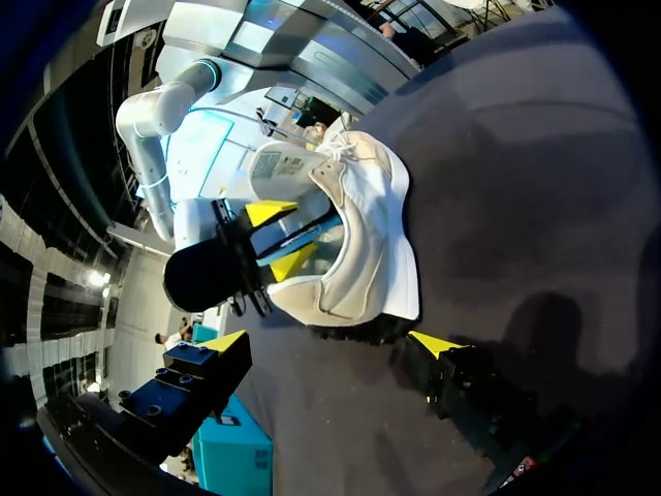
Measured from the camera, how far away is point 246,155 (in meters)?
2.95

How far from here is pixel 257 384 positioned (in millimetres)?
410

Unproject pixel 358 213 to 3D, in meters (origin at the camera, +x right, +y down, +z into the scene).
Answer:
(0.024, -0.031, 0.170)

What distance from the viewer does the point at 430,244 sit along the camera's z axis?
19.2 cm

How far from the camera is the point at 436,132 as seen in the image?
217 mm

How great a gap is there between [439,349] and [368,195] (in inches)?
5.54

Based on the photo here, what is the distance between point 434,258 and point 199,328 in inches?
61.37

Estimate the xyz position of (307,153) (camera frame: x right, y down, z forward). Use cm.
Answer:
(-2.1, -9.7, 19.8)

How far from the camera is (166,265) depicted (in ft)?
0.56

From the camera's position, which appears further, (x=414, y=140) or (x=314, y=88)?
(x=314, y=88)

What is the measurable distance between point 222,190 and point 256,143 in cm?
95.7

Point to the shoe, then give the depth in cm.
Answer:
(367,233), 17.0 cm

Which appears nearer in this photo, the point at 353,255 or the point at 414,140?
the point at 353,255

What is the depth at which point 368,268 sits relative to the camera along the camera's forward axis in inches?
6.54

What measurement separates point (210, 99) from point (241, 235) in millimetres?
650

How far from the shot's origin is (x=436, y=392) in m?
0.07

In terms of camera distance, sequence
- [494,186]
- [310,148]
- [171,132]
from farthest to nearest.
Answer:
1. [310,148]
2. [171,132]
3. [494,186]

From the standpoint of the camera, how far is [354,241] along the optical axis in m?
0.16
